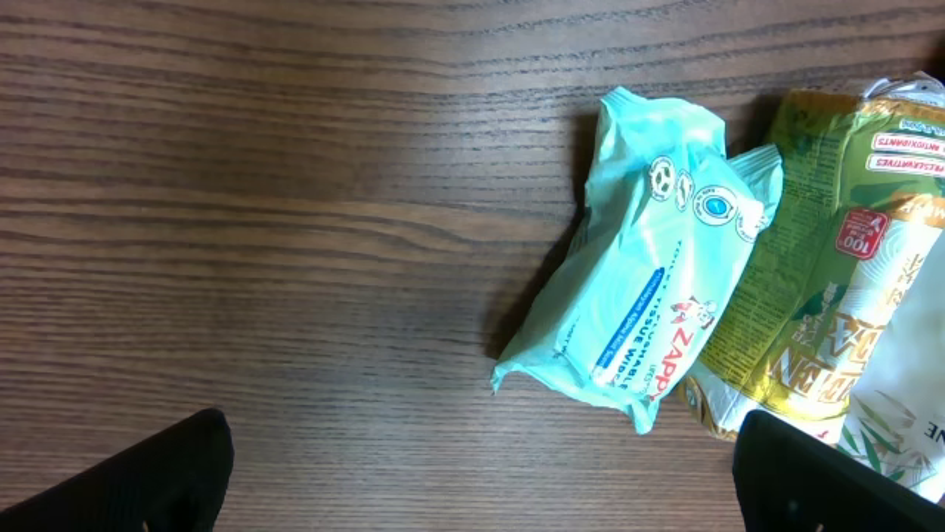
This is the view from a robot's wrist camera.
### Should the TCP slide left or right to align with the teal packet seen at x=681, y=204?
From what I can see, right.

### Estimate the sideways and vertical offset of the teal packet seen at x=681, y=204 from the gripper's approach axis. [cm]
Move 7.0 centimetres right and 2.1 centimetres up.

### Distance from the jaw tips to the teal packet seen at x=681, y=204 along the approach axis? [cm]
Roughly 8.2 centimetres ahead of the tips.

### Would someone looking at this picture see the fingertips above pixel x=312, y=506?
Yes.

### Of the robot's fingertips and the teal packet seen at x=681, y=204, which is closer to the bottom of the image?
The robot's fingertips are closer to the bottom edge than the teal packet seen at x=681, y=204.

